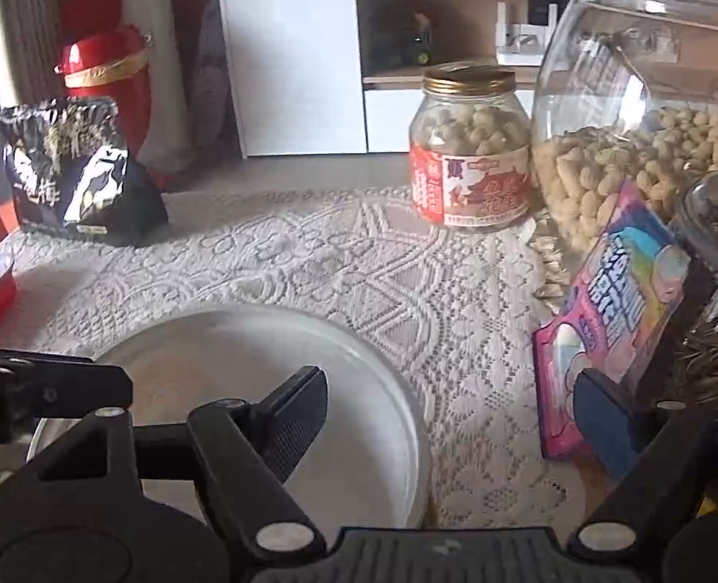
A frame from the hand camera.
**Question:** farther from camera: the spot at pixel 118,215 or the spot at pixel 176,36?
**Answer:** The spot at pixel 176,36

**Question:** Distance of the spot at pixel 715,11 from the lens? Round it.
**Answer:** Roughly 0.28 meters

**Question:** What is the distance between the camera and the spot at pixel 224,138? Round it.
**Answer:** Roughly 1.99 meters

**Question:** Please identify which of the spot at pixel 198,171 and the spot at pixel 427,390 is nearest the camera.
**Answer:** The spot at pixel 427,390

**Question:** Checking: how far is the spot at pixel 389,346 from my camera right now? Round it.
**Answer:** Roughly 0.39 meters

**Question:** In the actual world, the spot at pixel 176,36 is how far from the spot at pixel 715,11? Round it.
**Answer:** Roughly 1.79 meters

